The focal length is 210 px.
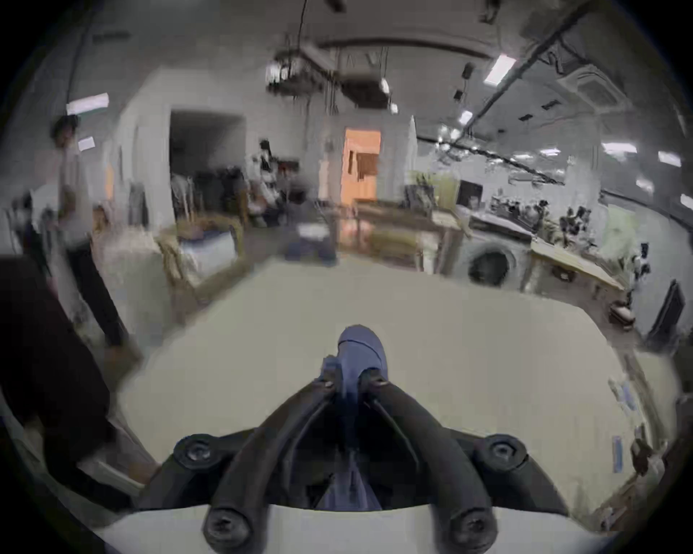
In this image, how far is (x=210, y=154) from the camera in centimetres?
393.5

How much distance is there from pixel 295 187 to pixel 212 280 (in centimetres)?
479.9

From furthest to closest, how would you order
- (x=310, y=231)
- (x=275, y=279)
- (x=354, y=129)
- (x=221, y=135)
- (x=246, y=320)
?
(x=354, y=129) > (x=221, y=135) > (x=310, y=231) > (x=275, y=279) > (x=246, y=320)

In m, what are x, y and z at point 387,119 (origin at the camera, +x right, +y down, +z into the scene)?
(1.195, -4.712, 4.852)

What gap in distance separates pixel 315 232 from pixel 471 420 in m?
1.800

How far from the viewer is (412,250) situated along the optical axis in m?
1.718

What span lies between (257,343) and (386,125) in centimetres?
662.3

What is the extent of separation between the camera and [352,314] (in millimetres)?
695

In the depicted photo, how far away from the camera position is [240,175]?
3575 mm

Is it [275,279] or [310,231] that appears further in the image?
[310,231]

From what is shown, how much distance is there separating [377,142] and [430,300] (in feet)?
20.244

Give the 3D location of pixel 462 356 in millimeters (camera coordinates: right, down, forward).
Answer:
(362, 247, 551)

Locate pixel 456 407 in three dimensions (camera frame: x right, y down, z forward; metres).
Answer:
(0.274, 0.326, 0.403)

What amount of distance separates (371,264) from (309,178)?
5.483m

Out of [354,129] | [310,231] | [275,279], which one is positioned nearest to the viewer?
[275,279]

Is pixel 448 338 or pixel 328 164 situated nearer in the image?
pixel 448 338

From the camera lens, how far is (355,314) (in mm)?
696

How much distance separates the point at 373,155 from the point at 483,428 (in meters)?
6.667

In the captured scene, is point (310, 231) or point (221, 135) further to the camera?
point (221, 135)

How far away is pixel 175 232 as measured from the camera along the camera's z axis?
42.24 inches

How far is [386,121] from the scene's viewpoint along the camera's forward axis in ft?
16.027

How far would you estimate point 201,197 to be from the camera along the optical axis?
3.386 m

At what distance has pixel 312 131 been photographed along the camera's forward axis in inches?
194.88
